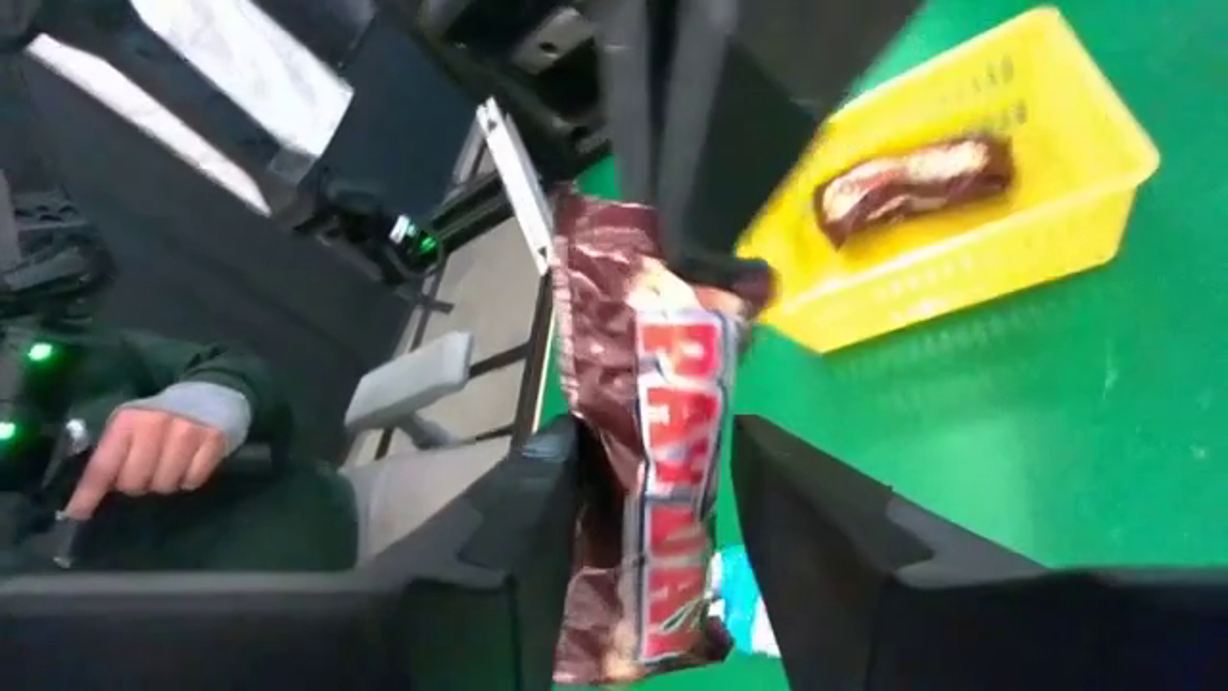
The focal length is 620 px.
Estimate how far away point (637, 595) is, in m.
0.104
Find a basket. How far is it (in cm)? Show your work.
Location: (1017, 85)
Edge pixels: (885, 85), (991, 298)
Size in pixels = √((991 - 885)² + (298 - 85)²) = 238 px
Physical size ≈ 11.5 cm
Distance from the camera = focal length · physical size / size in pixels = 620 · 11.5 / 238 = 30.0 cm
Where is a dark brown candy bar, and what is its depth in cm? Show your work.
Location: (956, 171)
Edge pixels: (904, 155), (923, 213)
Size in pixels = √((923 - 904)² + (213 - 155)²) = 61 px
Physical size ≈ 3.0 cm
Distance from the camera = focal length · physical size / size in pixels = 620 · 3.0 / 61 = 30.5 cm
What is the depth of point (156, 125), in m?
1.838
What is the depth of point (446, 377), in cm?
81.6
